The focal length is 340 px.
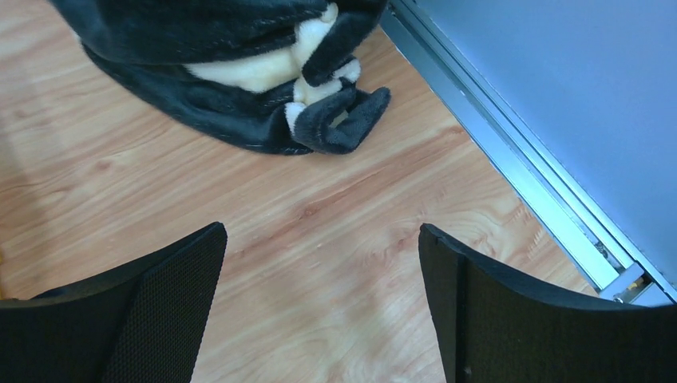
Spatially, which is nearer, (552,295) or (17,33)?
(552,295)

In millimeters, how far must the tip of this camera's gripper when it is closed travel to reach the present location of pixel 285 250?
101

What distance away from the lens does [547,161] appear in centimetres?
31.7

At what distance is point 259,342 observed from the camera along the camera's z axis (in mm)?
221

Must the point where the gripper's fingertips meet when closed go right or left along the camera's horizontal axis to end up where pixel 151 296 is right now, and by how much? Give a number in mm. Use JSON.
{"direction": "left", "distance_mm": 43}

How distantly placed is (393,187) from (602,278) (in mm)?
183

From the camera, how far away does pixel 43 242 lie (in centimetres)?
23.5

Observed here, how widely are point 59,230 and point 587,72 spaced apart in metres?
0.409

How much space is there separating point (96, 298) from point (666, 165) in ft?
1.151

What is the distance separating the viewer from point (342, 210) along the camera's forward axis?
25.5cm

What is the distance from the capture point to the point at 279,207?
253 mm

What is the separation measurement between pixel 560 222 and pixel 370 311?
7.20 inches

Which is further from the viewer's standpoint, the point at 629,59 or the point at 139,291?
the point at 629,59

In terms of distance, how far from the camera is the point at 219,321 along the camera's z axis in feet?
0.735

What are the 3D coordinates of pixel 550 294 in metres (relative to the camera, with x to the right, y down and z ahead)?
(0.047, 0.023, 0.075)

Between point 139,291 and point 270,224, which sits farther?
point 270,224

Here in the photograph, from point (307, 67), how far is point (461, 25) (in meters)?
0.210

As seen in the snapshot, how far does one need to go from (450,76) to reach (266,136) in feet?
0.622

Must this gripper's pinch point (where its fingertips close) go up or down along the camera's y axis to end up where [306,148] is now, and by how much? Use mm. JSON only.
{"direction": "up", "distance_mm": 51}

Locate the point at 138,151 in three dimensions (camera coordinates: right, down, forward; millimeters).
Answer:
(-151, -29, 262)

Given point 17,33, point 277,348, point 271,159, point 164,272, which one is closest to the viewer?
point 164,272

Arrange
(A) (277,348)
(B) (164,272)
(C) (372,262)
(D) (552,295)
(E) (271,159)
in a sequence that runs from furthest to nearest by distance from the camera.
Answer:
(E) (271,159) → (C) (372,262) → (A) (277,348) → (B) (164,272) → (D) (552,295)

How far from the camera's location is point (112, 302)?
74mm

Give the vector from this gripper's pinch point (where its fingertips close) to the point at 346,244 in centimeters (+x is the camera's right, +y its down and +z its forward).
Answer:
(1.4, 2.0, 9.7)

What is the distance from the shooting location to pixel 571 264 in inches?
9.88

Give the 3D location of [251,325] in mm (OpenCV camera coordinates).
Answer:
(-55, 90, 224)

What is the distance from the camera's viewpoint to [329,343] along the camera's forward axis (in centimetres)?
22.3
